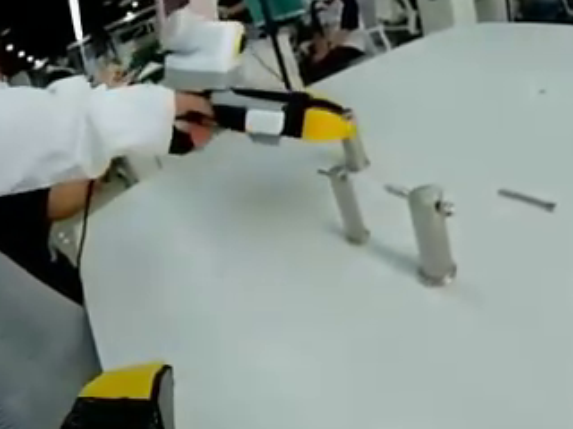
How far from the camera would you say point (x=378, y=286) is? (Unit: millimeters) From the viewpoint of this photo, point (x=378, y=286) is 245 mm away.
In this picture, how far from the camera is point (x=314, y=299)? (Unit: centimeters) From where the picture was taken, point (x=314, y=299) is about 25.9 cm away.
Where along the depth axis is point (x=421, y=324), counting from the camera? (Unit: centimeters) Point (x=421, y=324) appears at a camera distance of 20.7 cm.
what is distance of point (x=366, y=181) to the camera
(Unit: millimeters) The range from the camera to point (x=366, y=181) is 368 mm.
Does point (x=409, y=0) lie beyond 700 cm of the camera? No
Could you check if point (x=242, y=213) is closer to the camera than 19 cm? No
